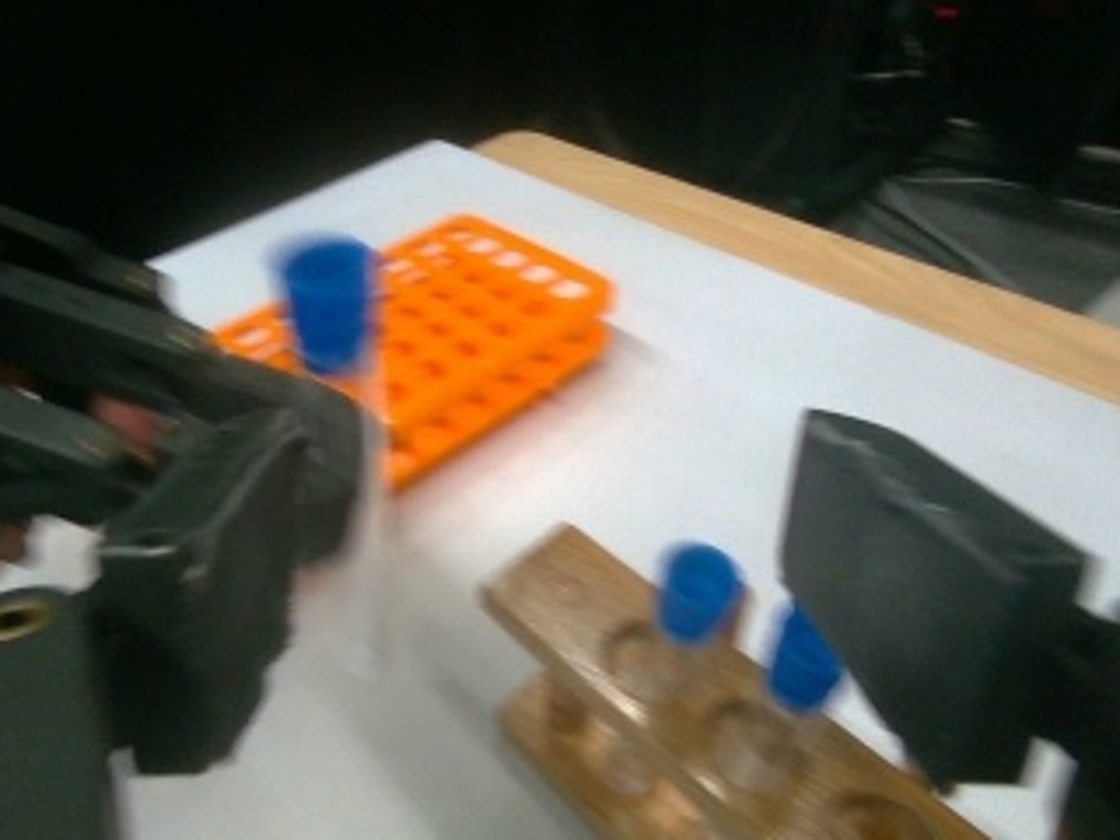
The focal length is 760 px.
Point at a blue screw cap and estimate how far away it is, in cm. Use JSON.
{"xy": [806, 670], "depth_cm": 14.1}
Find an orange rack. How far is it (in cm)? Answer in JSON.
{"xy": [491, 306], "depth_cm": 37.7}
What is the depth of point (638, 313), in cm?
44.1
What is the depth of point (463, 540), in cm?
33.1
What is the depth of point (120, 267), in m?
0.176
